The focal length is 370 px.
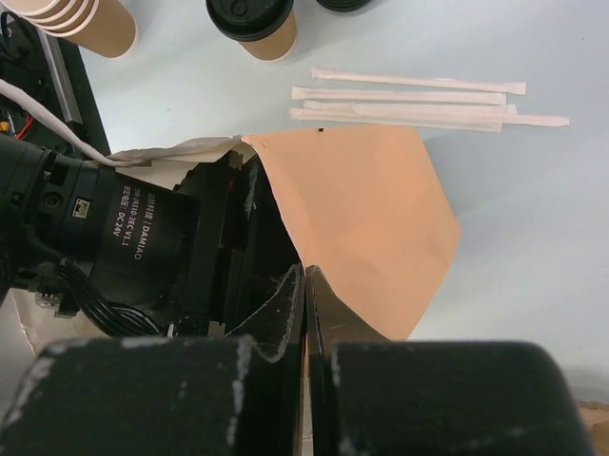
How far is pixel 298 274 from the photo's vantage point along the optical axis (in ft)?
0.429

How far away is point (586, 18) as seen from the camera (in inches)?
15.64

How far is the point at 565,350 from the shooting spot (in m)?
0.399

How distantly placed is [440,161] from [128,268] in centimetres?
35.9

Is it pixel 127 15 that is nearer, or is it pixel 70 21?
pixel 70 21

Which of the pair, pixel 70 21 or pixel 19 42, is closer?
pixel 70 21

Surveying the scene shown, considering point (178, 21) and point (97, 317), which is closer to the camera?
point (97, 317)

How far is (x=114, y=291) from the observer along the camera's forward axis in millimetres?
162

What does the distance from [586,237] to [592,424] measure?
0.188 metres

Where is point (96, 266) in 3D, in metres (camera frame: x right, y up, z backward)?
(-0.089, -0.015, -0.155)

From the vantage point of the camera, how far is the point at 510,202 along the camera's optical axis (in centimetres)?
40.9

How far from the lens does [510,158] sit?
40.9 centimetres

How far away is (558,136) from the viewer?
1.315 ft

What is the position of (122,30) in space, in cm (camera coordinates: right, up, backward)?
(-22.8, 24.4, -44.9)

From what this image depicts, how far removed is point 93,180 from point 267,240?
8.1 centimetres

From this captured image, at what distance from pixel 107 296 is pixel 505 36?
0.465 m

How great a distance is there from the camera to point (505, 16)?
410 mm
